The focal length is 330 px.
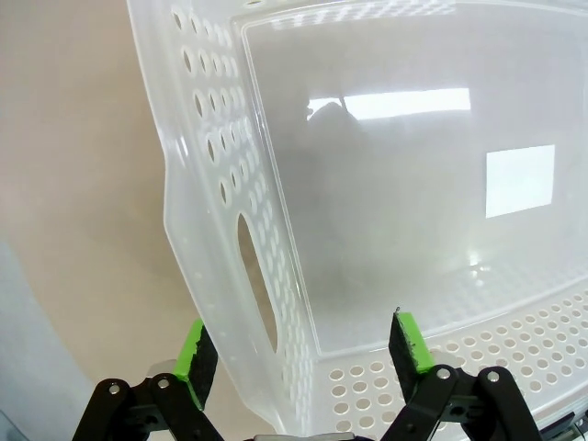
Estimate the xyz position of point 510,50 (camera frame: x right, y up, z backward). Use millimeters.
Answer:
(105, 84, -121)

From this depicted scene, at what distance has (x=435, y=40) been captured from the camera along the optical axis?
0.400ft

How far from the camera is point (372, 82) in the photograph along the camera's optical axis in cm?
13.1

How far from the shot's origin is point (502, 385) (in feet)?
0.253

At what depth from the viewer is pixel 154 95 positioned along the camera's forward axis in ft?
0.212

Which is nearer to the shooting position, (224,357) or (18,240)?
(224,357)

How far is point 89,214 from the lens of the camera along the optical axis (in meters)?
0.154

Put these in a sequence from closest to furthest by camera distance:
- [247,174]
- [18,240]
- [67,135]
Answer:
[247,174] → [67,135] → [18,240]

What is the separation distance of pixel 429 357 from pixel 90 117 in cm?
17.7

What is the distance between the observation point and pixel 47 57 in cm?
11.9

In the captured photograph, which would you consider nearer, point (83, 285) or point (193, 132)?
point (193, 132)

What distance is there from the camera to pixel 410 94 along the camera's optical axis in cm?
13.2

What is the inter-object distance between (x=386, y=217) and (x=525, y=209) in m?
0.085

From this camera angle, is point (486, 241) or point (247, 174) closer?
point (247, 174)

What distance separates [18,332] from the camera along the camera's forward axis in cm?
19.4

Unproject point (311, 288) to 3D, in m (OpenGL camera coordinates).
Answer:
(0.010, -0.033, -0.171)

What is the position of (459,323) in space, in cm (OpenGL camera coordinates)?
(10.3, -6.1, -18.3)

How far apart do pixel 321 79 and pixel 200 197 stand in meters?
0.083

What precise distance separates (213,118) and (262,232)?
0.165 ft

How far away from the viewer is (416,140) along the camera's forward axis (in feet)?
0.461

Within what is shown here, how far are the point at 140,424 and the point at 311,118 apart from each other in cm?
13.4

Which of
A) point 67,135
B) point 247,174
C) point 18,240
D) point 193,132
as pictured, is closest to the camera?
point 193,132

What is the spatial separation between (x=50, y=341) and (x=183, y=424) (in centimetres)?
20.0
